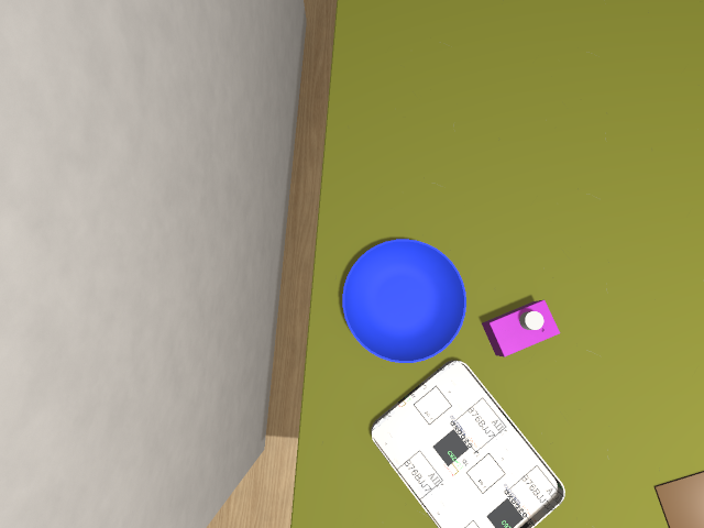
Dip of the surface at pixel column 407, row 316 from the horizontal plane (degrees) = 0
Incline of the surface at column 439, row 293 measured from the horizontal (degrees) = 28
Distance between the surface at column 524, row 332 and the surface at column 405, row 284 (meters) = 0.180
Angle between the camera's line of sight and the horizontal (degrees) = 82
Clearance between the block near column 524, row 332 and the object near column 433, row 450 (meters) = 0.045
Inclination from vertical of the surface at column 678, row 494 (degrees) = 90
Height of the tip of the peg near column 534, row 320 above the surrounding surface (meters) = 0.021
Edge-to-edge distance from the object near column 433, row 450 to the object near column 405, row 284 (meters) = 0.027
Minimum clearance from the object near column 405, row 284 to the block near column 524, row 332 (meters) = 0.034
